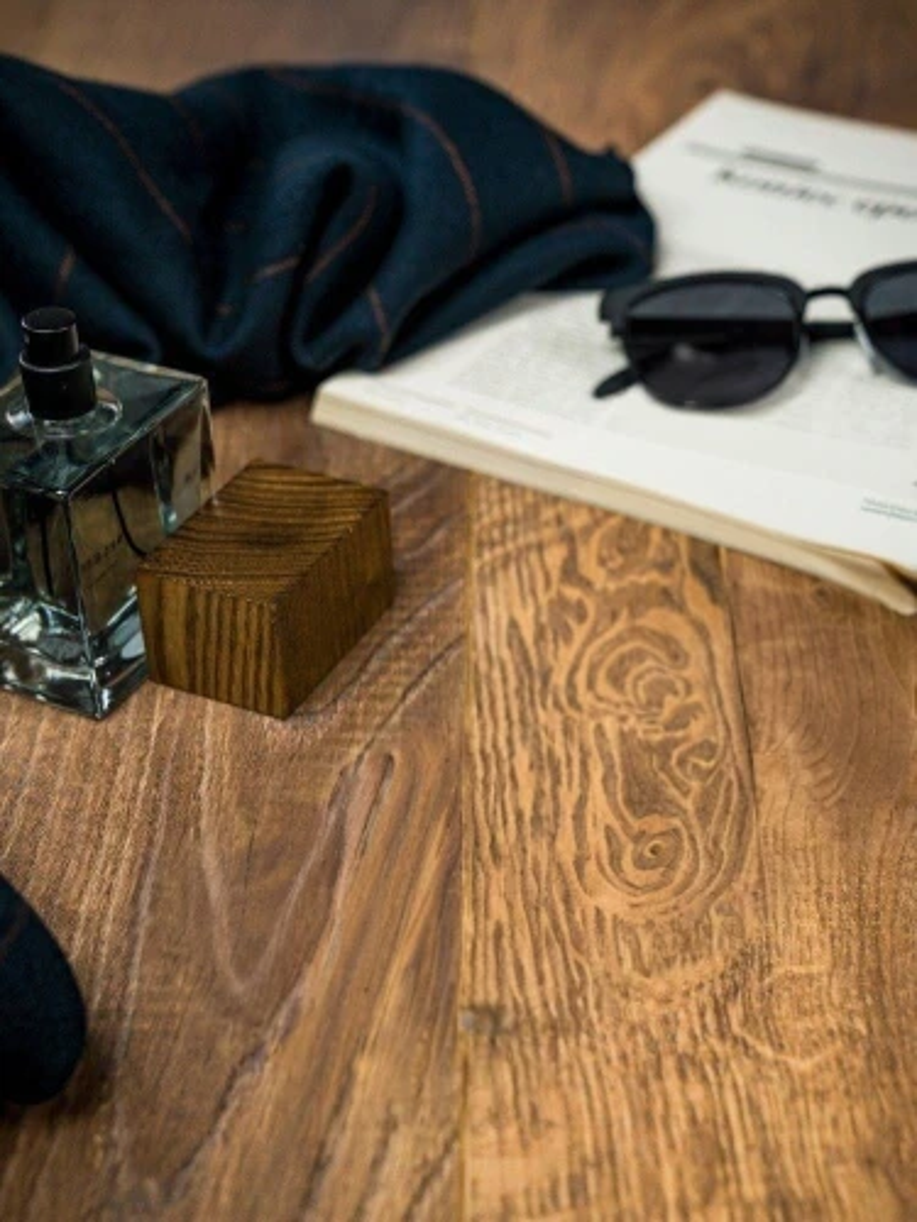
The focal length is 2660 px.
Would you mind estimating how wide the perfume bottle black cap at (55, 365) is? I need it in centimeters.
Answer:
1.6 centimeters
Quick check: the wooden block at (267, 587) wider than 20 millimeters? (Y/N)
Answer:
Y
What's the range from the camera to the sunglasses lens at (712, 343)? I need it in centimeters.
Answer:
72.2 centimeters
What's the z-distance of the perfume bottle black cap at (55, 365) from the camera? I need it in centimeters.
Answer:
58.9 centimeters
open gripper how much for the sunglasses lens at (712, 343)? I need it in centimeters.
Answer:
4.7 centimeters
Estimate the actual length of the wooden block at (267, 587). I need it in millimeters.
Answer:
67 millimeters
